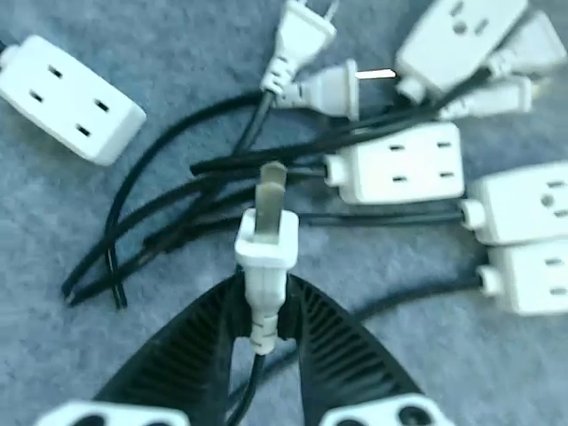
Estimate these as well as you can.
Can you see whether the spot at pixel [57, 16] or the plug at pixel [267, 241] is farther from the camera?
the spot at pixel [57, 16]
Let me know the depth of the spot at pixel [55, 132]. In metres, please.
0.151 metres
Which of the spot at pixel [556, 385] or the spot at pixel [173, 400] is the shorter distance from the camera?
the spot at pixel [173, 400]
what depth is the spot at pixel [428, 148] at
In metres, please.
0.157 metres
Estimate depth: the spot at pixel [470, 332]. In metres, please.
0.180 metres
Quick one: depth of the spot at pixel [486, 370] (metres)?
0.180 metres
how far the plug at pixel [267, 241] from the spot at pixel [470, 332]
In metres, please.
0.125 metres
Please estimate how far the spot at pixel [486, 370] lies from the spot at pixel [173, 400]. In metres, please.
0.153 metres
